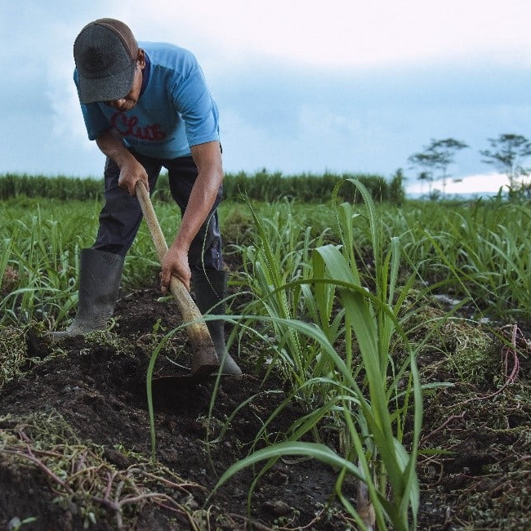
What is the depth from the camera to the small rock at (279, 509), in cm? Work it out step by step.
Edge pixels: (264, 501), (290, 514)
Physical size parallel to the image plane ≈ 6.4 cm
Size in pixels = √((290 − 264)² + (514 − 501)²) = 29 px
Focal length ≈ 650 px
Distance = focal length × physical size / size in pixels = 650 × 6.4 / 29 = 143.4 cm
